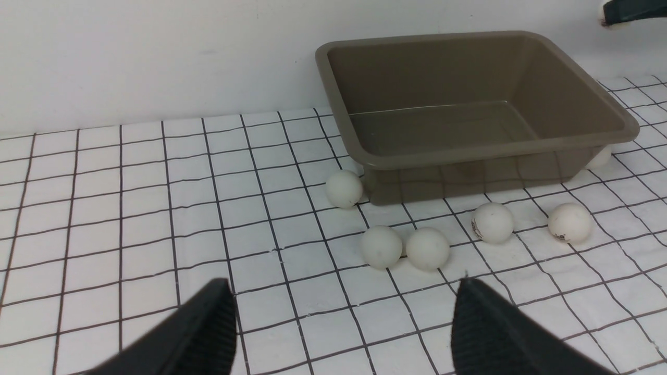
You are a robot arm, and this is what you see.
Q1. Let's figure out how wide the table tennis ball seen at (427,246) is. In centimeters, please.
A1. Approximately 4.0 centimeters.

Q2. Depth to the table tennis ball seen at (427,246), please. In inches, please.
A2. It's roughly 17.1 inches from the lens.

